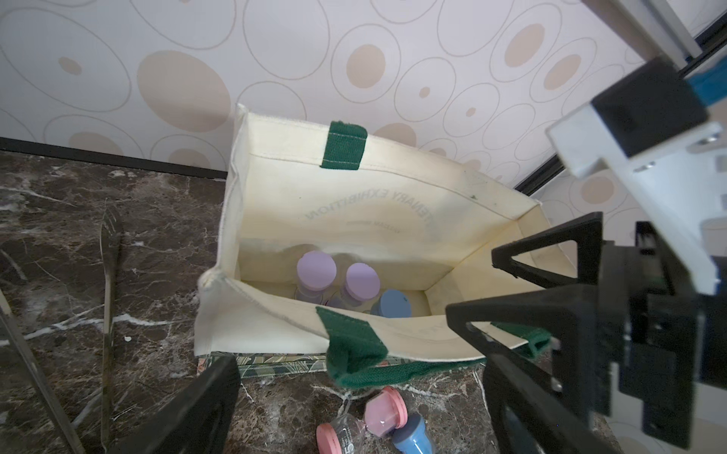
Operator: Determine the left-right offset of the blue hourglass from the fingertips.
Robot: right by 42 millimetres
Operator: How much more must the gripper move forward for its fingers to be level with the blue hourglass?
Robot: 167 millimetres
